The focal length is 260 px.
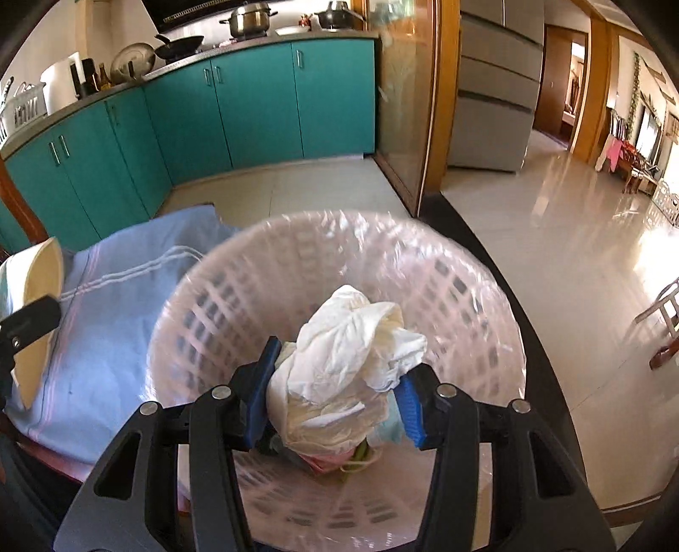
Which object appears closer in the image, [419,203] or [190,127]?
[419,203]

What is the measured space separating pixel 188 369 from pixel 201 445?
16.1 cm

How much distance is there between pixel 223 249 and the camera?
228 mm

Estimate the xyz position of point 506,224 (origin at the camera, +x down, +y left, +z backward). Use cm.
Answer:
(-24.6, -82.3, -104.4)

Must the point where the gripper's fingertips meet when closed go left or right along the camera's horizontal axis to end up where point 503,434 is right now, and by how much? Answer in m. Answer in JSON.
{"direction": "right", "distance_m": 0.052}

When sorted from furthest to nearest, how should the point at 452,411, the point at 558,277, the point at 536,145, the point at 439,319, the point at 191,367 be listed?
the point at 536,145 > the point at 558,277 > the point at 439,319 > the point at 191,367 > the point at 452,411

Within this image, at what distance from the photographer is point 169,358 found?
163mm

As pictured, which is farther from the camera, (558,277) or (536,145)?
(536,145)

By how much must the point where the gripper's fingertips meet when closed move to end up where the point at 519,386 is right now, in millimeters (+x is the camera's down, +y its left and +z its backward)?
(38, -123, -3)

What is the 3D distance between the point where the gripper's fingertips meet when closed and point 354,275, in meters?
0.160

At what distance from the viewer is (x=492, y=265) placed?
858mm

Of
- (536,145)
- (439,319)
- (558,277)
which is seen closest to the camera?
(439,319)

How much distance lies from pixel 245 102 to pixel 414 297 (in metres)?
1.381

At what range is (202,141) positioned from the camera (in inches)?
47.47

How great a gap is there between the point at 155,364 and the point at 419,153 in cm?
102.6

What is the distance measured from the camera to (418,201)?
39.60 inches

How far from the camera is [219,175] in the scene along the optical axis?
1.392 m

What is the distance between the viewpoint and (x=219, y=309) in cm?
22.5

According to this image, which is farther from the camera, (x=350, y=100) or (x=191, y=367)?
(x=350, y=100)

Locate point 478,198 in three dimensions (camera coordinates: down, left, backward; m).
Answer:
(-0.409, -0.751, -1.190)

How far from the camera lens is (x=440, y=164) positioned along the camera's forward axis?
3.602ft

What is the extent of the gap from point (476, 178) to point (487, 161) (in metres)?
0.181

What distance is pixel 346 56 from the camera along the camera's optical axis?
99.5 centimetres

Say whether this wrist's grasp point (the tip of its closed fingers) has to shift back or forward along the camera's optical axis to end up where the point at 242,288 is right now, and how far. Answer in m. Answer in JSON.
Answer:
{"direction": "forward", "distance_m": 0.112}

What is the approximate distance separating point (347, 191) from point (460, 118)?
786mm

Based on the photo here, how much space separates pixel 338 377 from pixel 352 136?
5.021 ft

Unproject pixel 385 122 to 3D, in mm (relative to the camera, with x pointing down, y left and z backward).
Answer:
(-819, -266, -1206)
